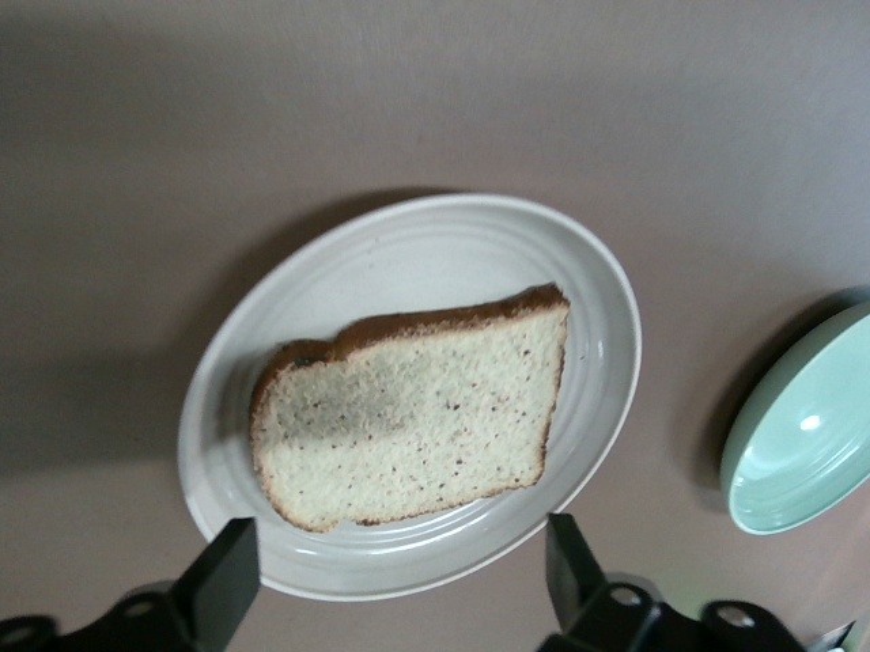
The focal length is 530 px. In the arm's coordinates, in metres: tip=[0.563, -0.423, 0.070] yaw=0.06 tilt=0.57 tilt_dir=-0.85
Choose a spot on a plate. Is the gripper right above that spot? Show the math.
Plate: at (449, 250)
Going straight down, the gripper lands at: (357, 415)
Gap right in the image ≈ 0.046 m
Gap up in the image ≈ 0.059 m
Image right, in the arm's axes = (cos(yaw), sin(yaw)) = (cos(0.06), sin(0.06)) = (0.998, 0.060)
Image up, in the arm's axes = (-sin(yaw), cos(yaw)) = (-0.060, 0.998)
Move = gap right * image right + gap up * image up = 0.046 * (0.998, 0.060) + 0.059 * (-0.060, 0.998) = (0.042, 0.062) m
Target = tip + move = (0.563, -0.423) + (0.042, 0.062) = (0.605, -0.361) m
Length of the move = sqrt(0.042^2 + 0.062^2) = 0.075 m
Lined up (within 0.02 m)? 0.075 >= 0.02, so no
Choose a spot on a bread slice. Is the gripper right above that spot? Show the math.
Bread slice: at (415, 414)
Going straight down, the gripper lands at: (357, 415)
Gap right in the image ≈ 0.025 m
Gap up in the image ≈ -0.008 m
Image right, in the arm's axes = (cos(yaw), sin(yaw)) = (cos(0.06), sin(0.06)) = (0.998, 0.060)
Image up, in the arm's axes = (-sin(yaw), cos(yaw)) = (-0.060, 0.998)
Move = gap right * image right + gap up * image up = 0.025 * (0.998, 0.060) + (-0.008) * (-0.060, 0.998) = (0.025, -0.006) m
Target = tip + move = (0.563, -0.423) + (0.025, -0.006) = (0.588, -0.429) m
Length of the move = sqrt(0.025^2 + (-0.006)^2) = 0.026 m
Lined up (within 0.02 m)? 0.026 >= 0.02, so no
